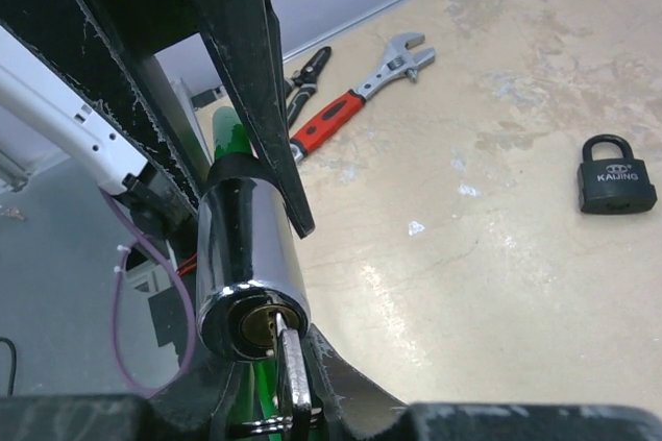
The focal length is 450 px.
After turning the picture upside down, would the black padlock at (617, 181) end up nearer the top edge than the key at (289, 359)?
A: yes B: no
B
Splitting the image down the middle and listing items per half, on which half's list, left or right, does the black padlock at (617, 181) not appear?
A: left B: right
A
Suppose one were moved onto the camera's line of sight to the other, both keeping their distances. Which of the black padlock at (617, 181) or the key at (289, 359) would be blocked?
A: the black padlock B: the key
A
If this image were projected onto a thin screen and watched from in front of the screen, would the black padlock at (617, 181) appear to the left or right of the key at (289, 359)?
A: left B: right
B
